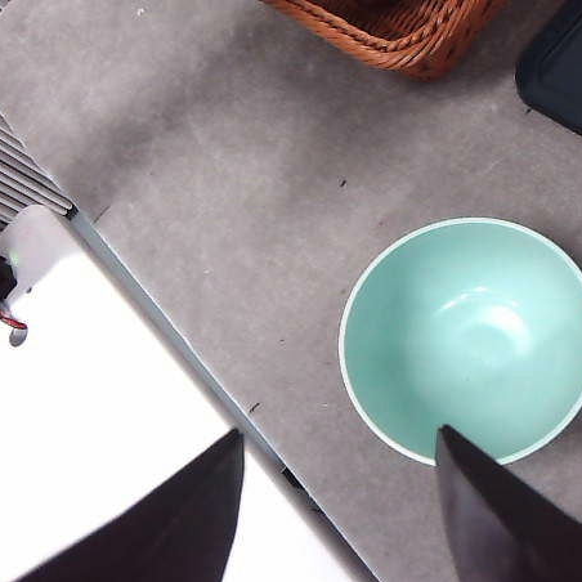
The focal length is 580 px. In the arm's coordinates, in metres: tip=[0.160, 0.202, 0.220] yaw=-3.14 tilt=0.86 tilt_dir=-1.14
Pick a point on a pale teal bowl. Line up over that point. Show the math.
Pale teal bowl: at (471, 334)
Going straight down, the gripper lands at: (506, 505)
Offset right in the image ≈ -0.009 m
Offset up in the image ≈ 0.089 m
Image right, in the arm's axes = (cos(yaw), sin(yaw)) = (cos(-3.14), sin(-3.14)) = (-1.000, -0.002)
Image up, in the arm's axes = (-sin(yaw), cos(yaw)) = (0.002, -1.000)
Move = offset right × image right + offset up × image up = -0.009 × (-1.000, -0.002) + 0.089 × (0.002, -1.000) = (0.009, -0.089) m
Goal = tip + move = (0.160, 0.202) + (0.009, -0.089) = (0.169, 0.113) m
Length of the move = √(0.009² + (-0.089)²) = 0.089 m
Lined up to begin with (within 0.02 m)? 0.089 ≥ 0.02, so no
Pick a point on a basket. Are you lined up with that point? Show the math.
Basket: at (413, 37)
Going straight down, the gripper lands at: (506, 505)
Offset right in the image ≈ -0.014 m
Offset up in the image ≈ 0.238 m
Image right, in the arm's axes = (cos(yaw), sin(yaw)) = (cos(-3.14), sin(-3.14)) = (-1.000, -0.002)
Image up, in the arm's axes = (-sin(yaw), cos(yaw)) = (0.002, -1.000)
Move = offset right × image right + offset up × image up = -0.014 × (-1.000, -0.002) + 0.238 × (0.002, -1.000) = (0.014, -0.238) m
Goal = tip + move = (0.160, 0.202) + (0.014, -0.238) = (0.174, -0.036) m
Length of the move = √(0.014² + (-0.238)²) = 0.238 m
Lined up (within 0.02 m)? 0.238 ≥ 0.02, so no
